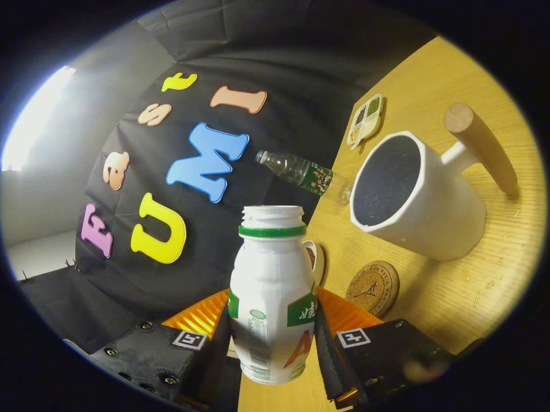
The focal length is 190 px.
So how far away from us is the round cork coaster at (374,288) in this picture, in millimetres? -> approximately 176 mm
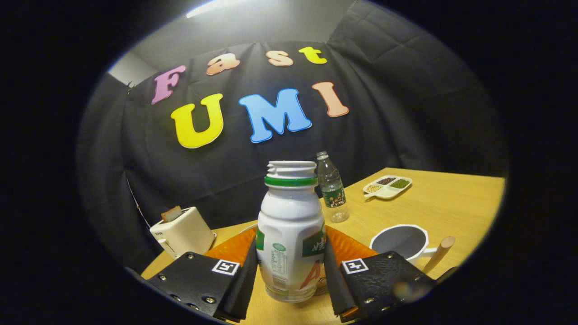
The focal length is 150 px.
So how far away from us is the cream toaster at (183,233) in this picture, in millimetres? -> approximately 272 mm
